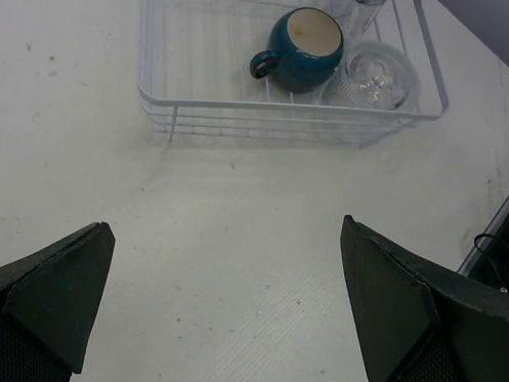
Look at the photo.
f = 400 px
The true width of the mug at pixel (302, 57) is seventy-eight millimetres.
